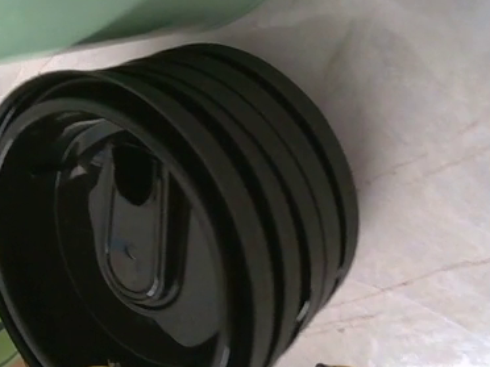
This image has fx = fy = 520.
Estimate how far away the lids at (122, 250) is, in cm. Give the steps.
Actual size ≈ 10.4 cm
Endpoints: (27, 363), (277, 70)
Size in pixels = √((277 − 27)² + (363 − 70)²) = 385 px
Depth = focal length × actual size / size in pixels = 520 × 10.4 / 385 = 14.0 cm
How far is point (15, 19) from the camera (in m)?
0.09
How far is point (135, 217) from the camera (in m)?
0.13
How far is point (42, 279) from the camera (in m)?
0.15
